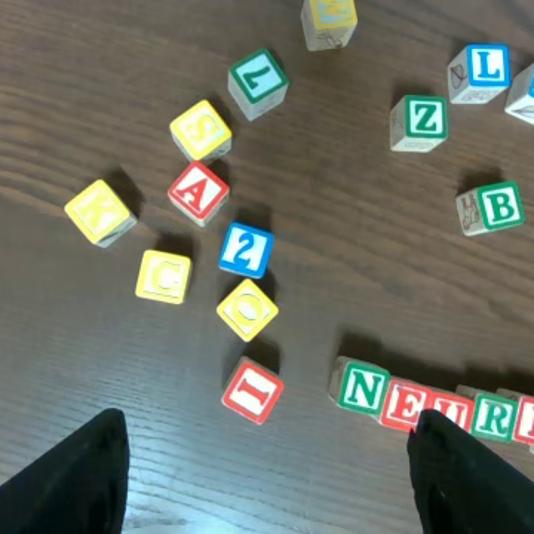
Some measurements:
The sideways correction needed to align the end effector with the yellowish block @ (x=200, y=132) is 42 millimetres left.
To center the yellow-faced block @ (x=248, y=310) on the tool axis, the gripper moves 11 millimetres left and 87 millimetres down.
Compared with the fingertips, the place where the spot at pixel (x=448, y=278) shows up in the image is higher.
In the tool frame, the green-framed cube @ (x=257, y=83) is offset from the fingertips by 6 millimetres left, 42 millimetres up and 266 millimetres forward.
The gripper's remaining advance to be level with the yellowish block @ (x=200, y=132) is 247 millimetres.
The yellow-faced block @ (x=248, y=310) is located 212 millimetres from the end effector's fingertips.
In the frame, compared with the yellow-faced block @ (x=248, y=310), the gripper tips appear lower.
